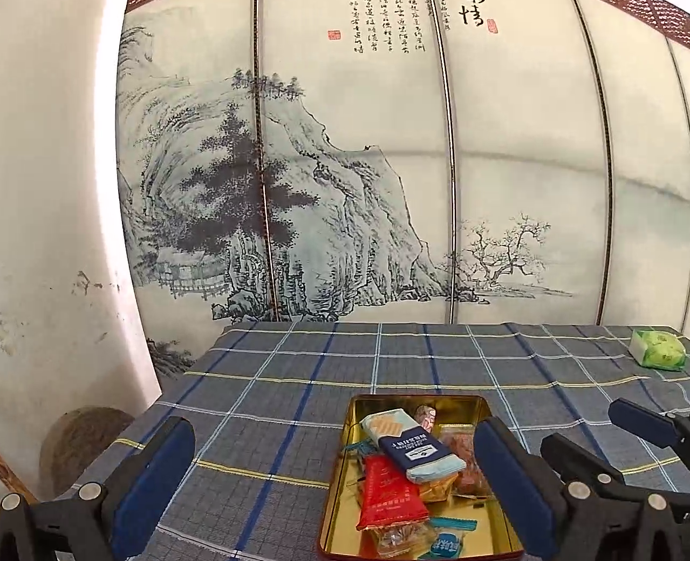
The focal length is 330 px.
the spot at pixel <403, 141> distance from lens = 31.5 inches.
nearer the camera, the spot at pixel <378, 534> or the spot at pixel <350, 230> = The spot at pixel <378, 534>.
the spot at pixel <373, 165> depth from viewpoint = 32.3 inches.
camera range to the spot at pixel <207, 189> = 33.3 inches.
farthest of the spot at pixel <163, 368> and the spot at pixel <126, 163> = The spot at pixel <163, 368>.
